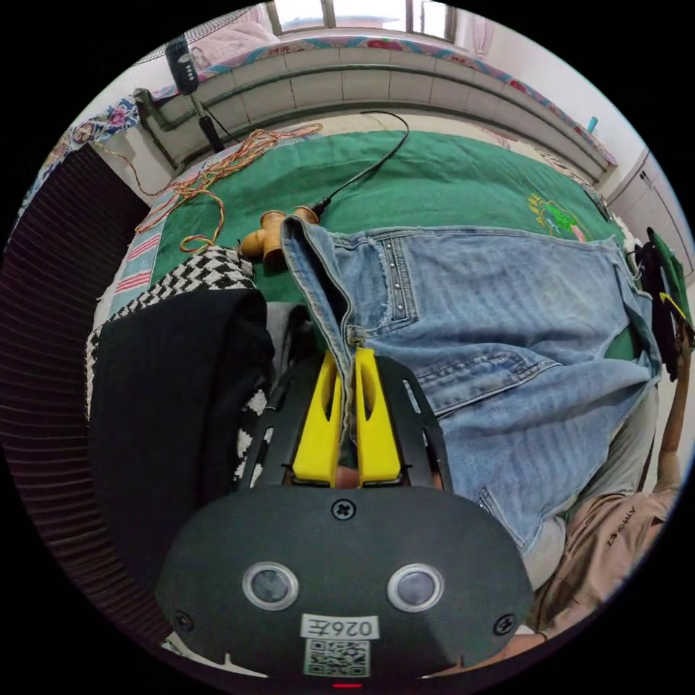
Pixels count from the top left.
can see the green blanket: Yep
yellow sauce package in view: Nope
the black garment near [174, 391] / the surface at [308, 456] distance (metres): 0.109
